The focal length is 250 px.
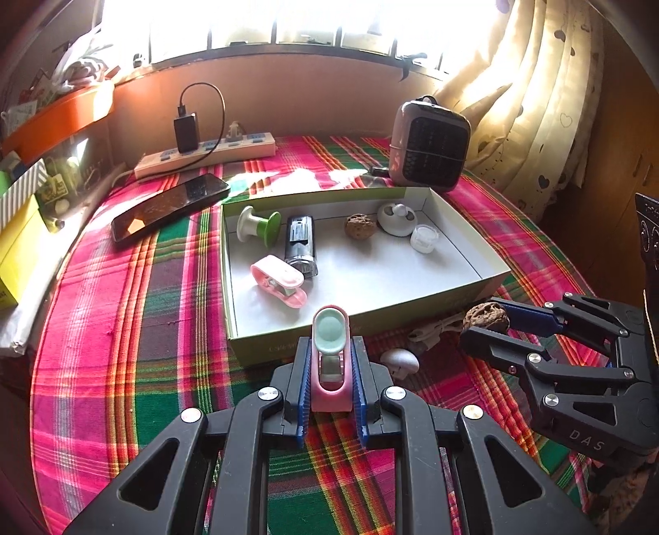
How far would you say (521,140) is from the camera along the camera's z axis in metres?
0.51

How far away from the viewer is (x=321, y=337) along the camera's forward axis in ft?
0.36

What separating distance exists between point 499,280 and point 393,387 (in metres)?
0.18

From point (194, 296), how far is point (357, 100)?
545mm

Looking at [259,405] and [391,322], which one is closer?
[259,405]

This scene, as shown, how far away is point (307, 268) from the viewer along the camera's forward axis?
0.20 metres

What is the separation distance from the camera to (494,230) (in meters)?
0.31

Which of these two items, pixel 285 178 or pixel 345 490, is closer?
pixel 345 490

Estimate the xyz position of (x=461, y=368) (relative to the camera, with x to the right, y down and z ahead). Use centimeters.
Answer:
(10.0, 6.7, 16.4)

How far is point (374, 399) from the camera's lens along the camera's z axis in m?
0.08

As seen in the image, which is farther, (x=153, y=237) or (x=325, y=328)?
(x=153, y=237)

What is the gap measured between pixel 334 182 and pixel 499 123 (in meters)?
0.56

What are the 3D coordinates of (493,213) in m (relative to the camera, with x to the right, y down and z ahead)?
(0.272, -0.110, 0.347)

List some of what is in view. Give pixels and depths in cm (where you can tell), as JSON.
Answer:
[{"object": "white mushroom-shaped knob", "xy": [399, 359], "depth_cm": 14.4}, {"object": "pink clip", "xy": [330, 362], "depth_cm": 10.5}, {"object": "coiled white cable", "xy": [432, 329]}]

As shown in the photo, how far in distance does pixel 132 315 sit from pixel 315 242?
182 mm

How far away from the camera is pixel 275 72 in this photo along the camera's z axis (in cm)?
39.1

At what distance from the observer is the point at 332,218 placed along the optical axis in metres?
0.27

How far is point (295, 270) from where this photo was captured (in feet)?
0.59
